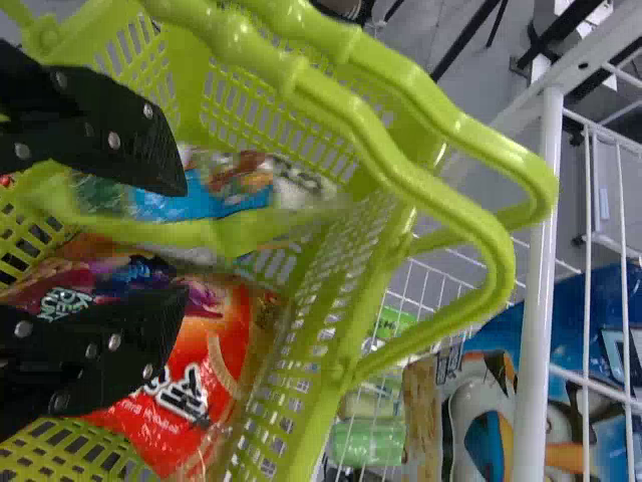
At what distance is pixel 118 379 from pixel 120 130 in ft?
0.269

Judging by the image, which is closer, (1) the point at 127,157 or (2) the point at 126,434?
(1) the point at 127,157

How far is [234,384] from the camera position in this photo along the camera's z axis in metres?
0.268

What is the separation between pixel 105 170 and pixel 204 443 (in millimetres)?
189

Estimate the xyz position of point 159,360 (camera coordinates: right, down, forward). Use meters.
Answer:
(-0.061, 0.045, 0.145)

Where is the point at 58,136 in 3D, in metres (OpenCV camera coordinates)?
(-0.076, -0.029, 0.112)

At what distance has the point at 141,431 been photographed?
0.239 meters

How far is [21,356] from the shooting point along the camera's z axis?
9.8 cm

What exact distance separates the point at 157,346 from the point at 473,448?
292mm

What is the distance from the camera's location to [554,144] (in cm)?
24.0

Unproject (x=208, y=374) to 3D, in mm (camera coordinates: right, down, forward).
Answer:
(-77, 89, 260)

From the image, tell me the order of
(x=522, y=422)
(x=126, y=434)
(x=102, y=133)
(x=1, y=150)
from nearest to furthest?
(x=1, y=150), (x=102, y=133), (x=522, y=422), (x=126, y=434)

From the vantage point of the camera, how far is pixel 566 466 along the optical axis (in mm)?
271

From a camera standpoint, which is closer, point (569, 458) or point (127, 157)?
point (127, 157)

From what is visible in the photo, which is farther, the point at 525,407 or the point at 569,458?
the point at 569,458

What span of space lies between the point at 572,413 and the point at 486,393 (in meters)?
0.066

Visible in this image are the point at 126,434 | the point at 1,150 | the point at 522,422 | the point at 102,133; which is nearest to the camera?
the point at 1,150

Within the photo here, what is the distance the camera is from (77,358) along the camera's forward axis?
0.107 meters

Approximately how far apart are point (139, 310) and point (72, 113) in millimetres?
66

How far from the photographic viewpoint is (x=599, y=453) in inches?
10.36

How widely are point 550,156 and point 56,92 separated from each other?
24.7 cm

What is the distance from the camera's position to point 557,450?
0.280 meters

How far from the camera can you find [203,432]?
0.816ft
